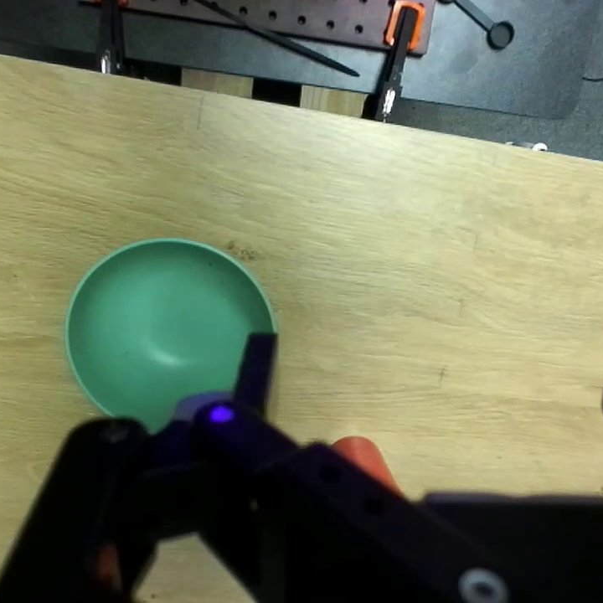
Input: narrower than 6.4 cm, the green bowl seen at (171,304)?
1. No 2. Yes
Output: 1
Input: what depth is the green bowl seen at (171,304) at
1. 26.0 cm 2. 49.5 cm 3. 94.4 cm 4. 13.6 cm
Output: 2
